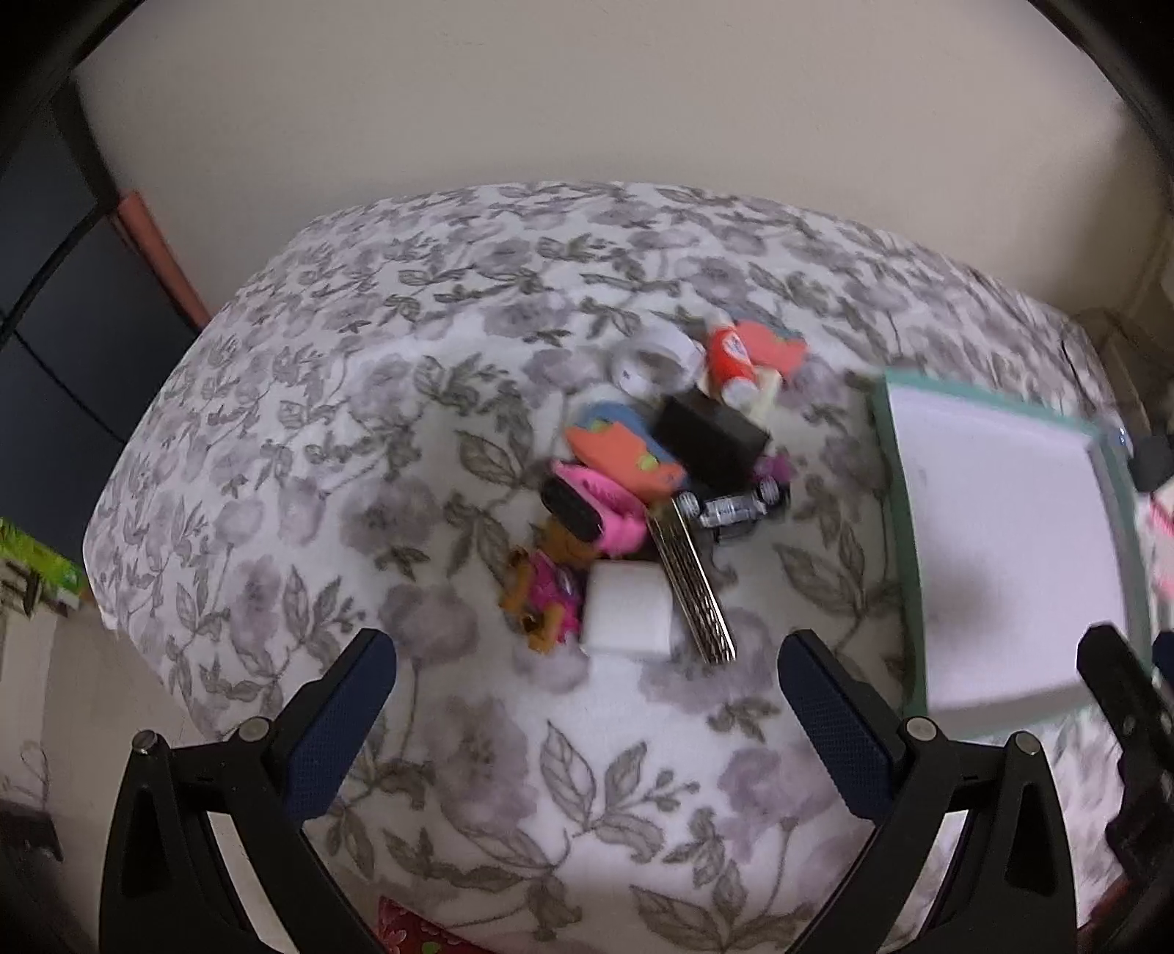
Query: If the photo were flipped upside down, which of the black cube seen at (710,438) or the pink-dressed doll seen at (538,587) would end up nearer the bottom edge?
Result: The black cube.
Query: Once the picture is rotated 180 degrees, which would have the larger top-origin y pixel value, the black cube seen at (710,438) or the pink-dressed doll seen at (538,587)?
Result: The black cube.
Query: If I poke the right side of the silver toy car seen at (734,506), as seen in the image, does it move closer to the pink-dressed doll seen at (538,587)?
Result: Yes.
